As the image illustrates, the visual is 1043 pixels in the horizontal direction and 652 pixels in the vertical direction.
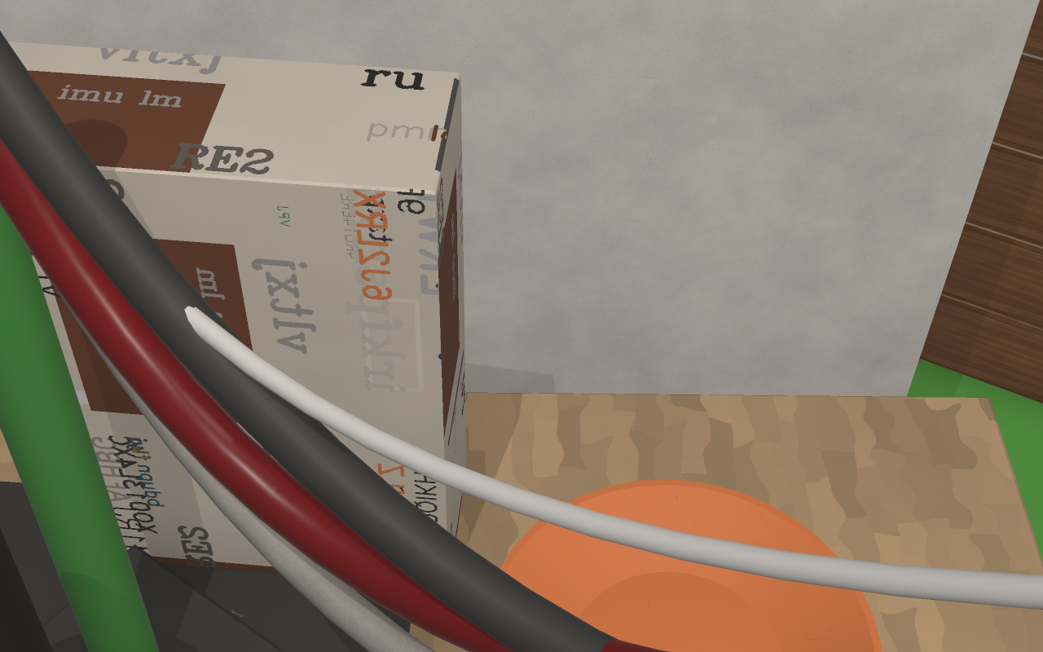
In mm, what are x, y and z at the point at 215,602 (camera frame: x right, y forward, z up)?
(-122, 541, -110)

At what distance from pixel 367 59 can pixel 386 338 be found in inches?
8.77

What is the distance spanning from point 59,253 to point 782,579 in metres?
0.19

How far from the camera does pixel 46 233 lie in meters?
0.32

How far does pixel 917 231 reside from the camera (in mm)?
716

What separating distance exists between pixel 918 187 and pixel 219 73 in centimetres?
39.0

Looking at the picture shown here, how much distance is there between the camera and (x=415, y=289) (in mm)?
441

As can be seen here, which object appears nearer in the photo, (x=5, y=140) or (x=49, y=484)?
(x=5, y=140)

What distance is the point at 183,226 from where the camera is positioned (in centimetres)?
43.0

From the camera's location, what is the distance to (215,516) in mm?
541

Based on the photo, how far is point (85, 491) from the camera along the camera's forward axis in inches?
16.73

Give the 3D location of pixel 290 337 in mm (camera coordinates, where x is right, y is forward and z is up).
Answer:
(-79, 462, -4)

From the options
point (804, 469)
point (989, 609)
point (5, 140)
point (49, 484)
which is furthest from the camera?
point (804, 469)

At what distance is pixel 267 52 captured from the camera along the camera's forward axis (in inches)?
24.99

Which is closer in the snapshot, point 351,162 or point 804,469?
point 351,162

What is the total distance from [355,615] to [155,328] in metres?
0.09

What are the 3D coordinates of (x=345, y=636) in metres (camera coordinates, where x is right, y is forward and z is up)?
(-0.071, 0.547, -0.125)

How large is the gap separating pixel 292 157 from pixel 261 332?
70 mm

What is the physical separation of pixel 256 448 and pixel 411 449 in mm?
70

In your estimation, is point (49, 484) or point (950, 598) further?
point (49, 484)

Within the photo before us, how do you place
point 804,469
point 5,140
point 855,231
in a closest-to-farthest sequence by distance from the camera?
1. point 5,140
2. point 804,469
3. point 855,231

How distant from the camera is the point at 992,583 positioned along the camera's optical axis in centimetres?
19.9

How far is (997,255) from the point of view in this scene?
4.932 ft
